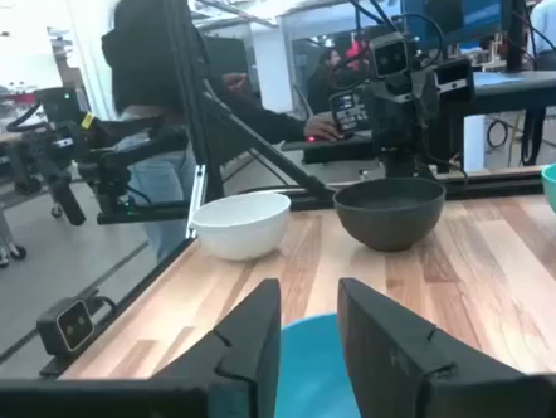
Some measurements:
**Question:** A person stands in front of the camera, facing it. Which of their hands, left or right, is nearer to the black top bowl @ column 400, row 222?
**Answer:** left

**Question:** Which way should I slide the picture under the crop box to centre the black top bowl @ column 400, row 222, left or right?
**Answer:** left

